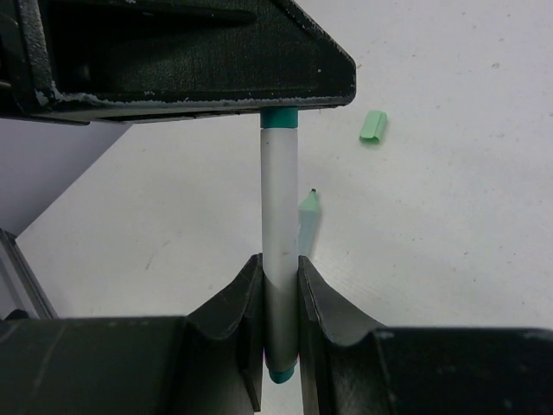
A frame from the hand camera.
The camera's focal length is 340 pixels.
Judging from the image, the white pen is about 3.3 inches long.
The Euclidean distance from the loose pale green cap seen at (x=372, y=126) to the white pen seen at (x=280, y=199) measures 11.9 inches.
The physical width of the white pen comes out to 0.5 inches.
